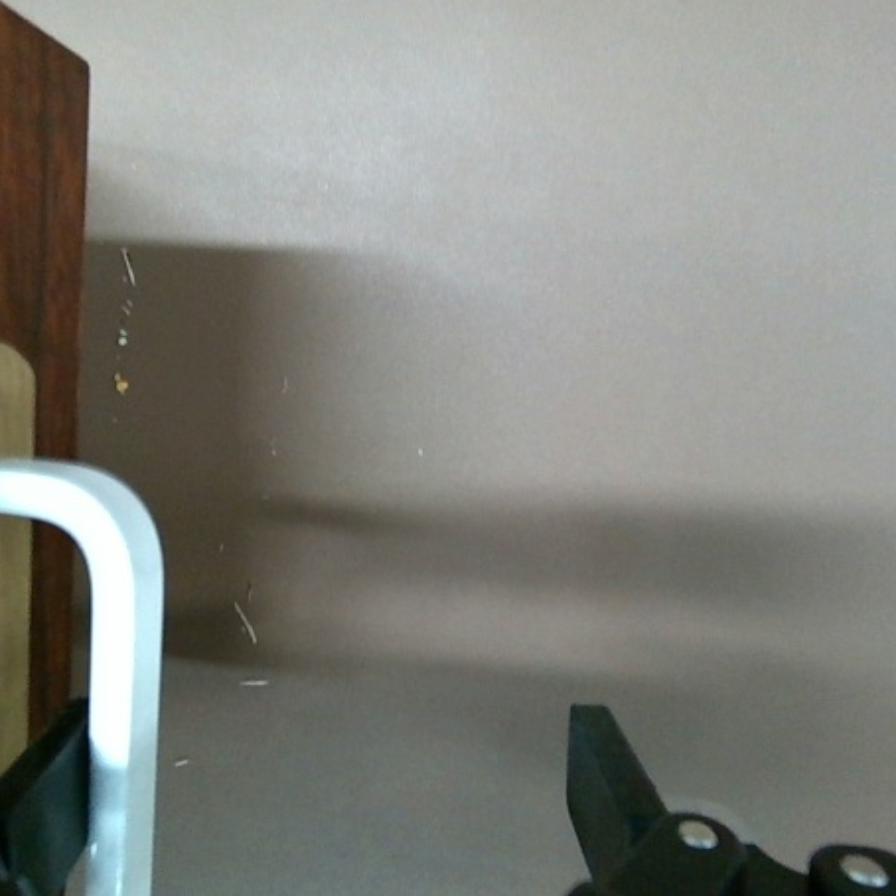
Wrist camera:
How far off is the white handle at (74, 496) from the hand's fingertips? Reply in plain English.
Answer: Distance from the fingertips to the white handle at (74, 496): 75 millimeters.
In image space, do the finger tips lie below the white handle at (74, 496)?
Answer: Yes.
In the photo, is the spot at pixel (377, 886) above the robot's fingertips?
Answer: No.
